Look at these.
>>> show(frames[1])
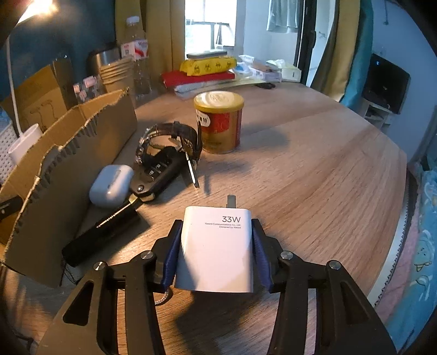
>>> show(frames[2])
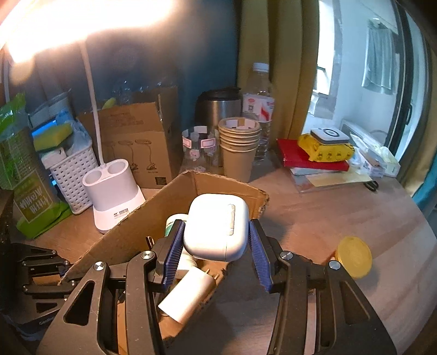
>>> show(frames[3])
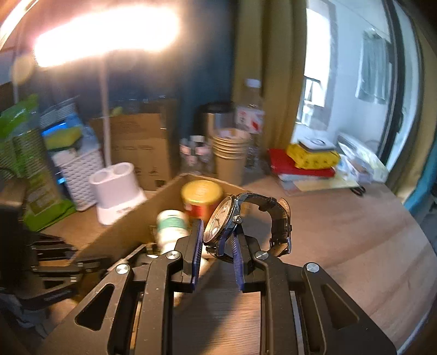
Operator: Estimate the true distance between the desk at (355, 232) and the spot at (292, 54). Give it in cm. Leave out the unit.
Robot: 42
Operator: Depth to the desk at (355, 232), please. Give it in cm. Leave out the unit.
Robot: 24
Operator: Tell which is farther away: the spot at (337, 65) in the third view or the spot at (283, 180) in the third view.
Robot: spot at (337, 65) in the third view
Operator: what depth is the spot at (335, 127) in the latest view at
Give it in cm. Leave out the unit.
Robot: 184
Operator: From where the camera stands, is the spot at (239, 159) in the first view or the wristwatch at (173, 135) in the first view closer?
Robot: wristwatch at (173, 135) in the first view
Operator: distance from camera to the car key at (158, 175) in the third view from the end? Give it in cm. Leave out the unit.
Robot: 16
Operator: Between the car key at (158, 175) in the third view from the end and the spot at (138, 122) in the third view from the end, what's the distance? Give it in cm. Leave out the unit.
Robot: 17
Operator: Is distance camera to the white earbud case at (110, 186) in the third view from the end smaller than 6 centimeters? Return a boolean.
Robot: false
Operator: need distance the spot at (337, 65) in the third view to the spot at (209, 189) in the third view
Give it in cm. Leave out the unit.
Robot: 240
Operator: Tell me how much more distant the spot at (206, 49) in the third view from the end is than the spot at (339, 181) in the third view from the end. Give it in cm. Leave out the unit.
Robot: 159
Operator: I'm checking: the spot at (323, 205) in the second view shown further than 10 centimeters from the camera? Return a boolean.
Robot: true
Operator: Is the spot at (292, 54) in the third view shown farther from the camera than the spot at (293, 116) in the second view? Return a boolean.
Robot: false
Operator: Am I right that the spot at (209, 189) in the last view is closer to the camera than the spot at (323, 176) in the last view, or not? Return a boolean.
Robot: true
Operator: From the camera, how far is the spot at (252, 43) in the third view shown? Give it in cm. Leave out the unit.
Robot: 28
